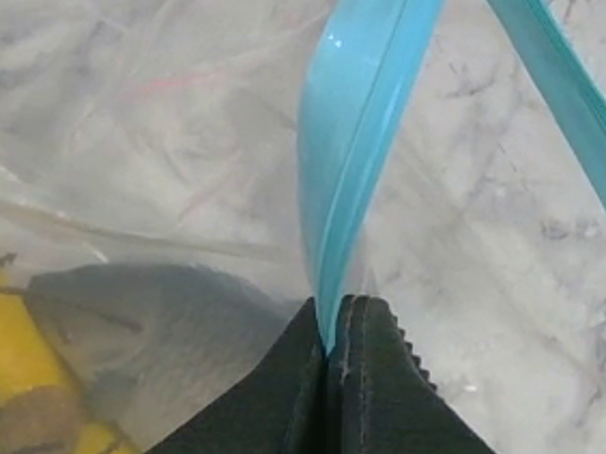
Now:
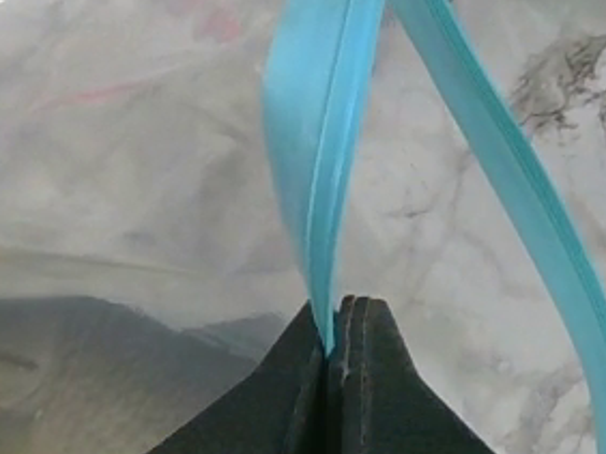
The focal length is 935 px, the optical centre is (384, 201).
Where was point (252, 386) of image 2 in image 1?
on the gripper
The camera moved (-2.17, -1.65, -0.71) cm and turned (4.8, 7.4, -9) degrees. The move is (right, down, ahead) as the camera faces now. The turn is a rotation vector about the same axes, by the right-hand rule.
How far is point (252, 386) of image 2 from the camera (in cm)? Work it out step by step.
Same point in image 1: it moves with the camera, so can't triangulate
Depth by eye ≈ 10.4 cm
